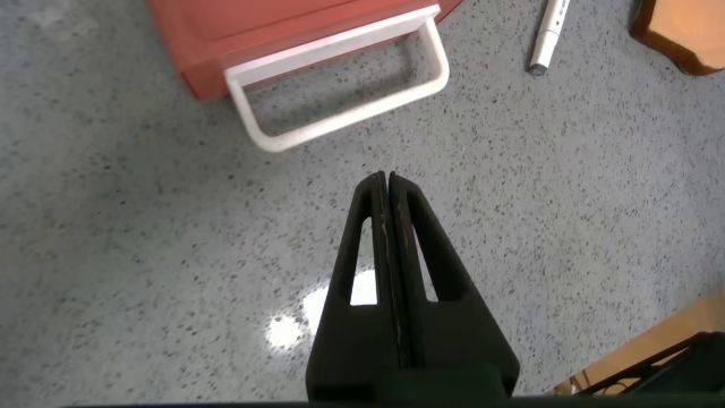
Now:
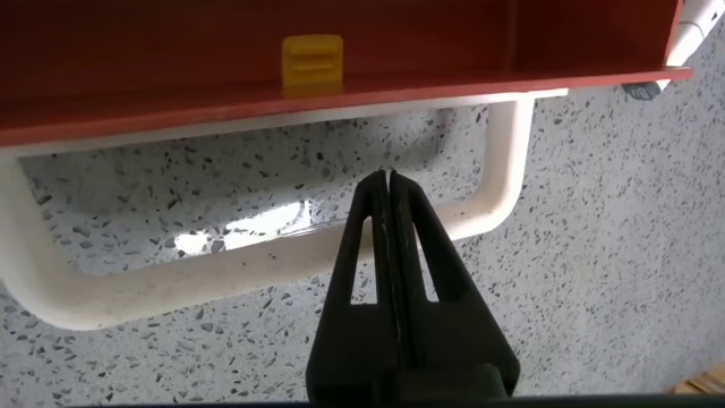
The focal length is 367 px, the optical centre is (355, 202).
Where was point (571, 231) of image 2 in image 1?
[537, 163]
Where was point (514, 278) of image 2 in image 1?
[510, 200]
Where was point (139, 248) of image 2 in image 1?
[300, 206]
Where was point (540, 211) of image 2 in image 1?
[508, 154]
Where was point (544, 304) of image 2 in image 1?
[542, 216]
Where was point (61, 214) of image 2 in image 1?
[268, 195]
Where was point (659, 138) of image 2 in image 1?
[572, 94]
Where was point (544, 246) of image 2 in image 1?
[521, 176]
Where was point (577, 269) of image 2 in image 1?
[556, 188]
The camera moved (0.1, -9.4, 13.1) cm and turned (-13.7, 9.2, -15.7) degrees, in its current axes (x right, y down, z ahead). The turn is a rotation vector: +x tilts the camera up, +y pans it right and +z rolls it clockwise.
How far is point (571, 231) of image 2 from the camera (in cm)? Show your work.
Same point in image 1: (537, 163)
Lens distortion: small
With the camera's turn undone = (537, 163) rotated by (13.7, -9.2, 15.7) degrees = (490, 120)
Disparity in y = 120 - 231 = -111 px
Pixels from centre = 120 - 202 = -82 px
Depth = (focal length × move down - pixels from centre × move ahead) / disparity = (367 × (-9.4) - (-82) × 13.1) / (-111) = (-3449.8 - (-1074.2)) / (-111) = -2375.6 / (-111) = 21.4 cm
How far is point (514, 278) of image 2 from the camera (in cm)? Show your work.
Same point in image 1: (510, 200)
Lens distortion: small
With the camera's turn undone = (510, 200) rotated by (13.7, -9.2, 15.7) degrees = (454, 147)
Disparity in y = 147 - 278 = -131 px
Pixels from centre = 147 - 202 = -55 px
Depth = (focal length × move down - pixels from centre × move ahead) / disparity = (367 × (-9.4) - (-55) × 13.1) / (-131) = (-3449.8 - (-720.5)) / (-131) = -2729.3 / (-131) = 20.8 cm
